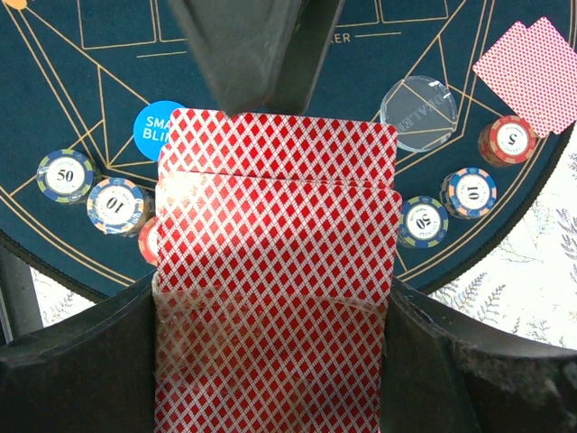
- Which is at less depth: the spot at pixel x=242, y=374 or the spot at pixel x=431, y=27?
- the spot at pixel x=242, y=374
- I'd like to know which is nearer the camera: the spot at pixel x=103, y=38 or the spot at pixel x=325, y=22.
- the spot at pixel x=325, y=22
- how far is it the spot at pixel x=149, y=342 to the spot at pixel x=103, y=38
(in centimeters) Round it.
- 31 cm
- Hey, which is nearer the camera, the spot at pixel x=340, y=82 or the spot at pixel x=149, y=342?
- the spot at pixel x=149, y=342
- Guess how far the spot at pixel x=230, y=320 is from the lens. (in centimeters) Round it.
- 10 cm
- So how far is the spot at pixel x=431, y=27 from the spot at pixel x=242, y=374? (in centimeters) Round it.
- 34 cm
